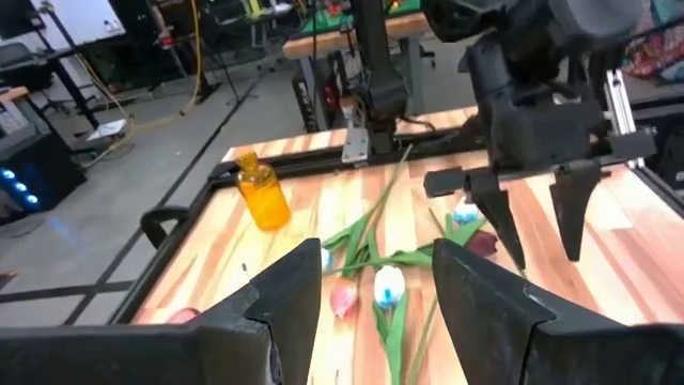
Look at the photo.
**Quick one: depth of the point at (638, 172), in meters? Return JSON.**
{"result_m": 0.495}

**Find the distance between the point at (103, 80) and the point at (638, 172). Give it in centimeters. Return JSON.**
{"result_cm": 598.5}

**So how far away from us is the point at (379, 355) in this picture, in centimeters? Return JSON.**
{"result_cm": 36.6}

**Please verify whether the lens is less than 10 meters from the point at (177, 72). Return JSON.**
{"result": true}

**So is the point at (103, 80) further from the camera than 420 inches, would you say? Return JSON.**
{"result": false}

